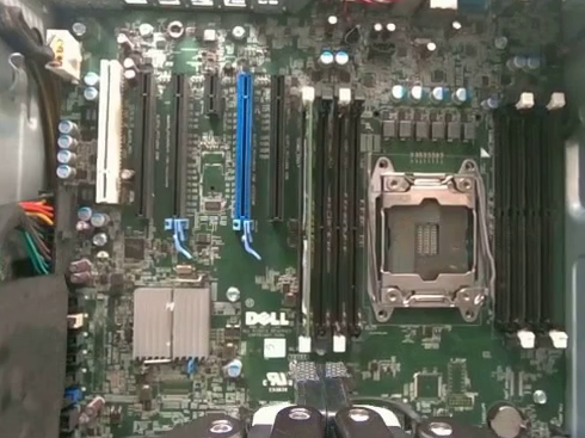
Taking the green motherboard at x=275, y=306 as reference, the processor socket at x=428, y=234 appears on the right side in the photo.
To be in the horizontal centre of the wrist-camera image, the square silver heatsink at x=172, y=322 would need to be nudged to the right.
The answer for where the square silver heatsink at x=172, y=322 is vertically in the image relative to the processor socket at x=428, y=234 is down.
